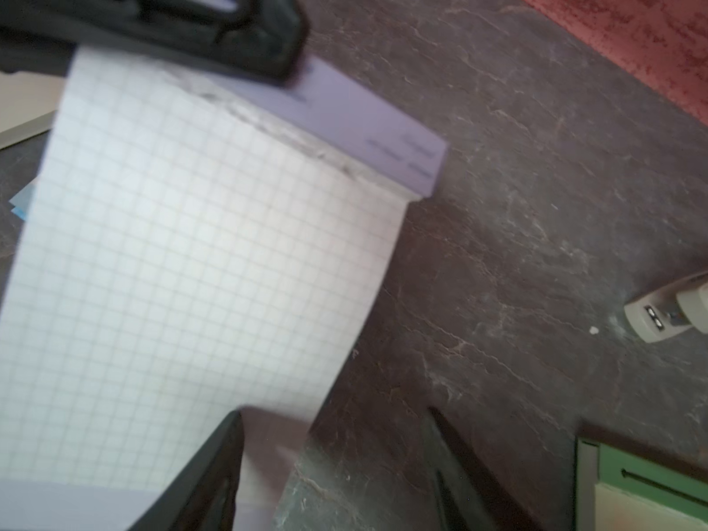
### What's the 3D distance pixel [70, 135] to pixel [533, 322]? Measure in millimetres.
268

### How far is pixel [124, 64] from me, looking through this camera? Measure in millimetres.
60

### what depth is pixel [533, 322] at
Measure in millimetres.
234

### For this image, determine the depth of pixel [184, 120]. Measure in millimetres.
66

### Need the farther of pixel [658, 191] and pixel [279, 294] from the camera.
pixel [658, 191]

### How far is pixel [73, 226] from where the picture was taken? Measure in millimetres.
62

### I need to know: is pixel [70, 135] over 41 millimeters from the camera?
Yes

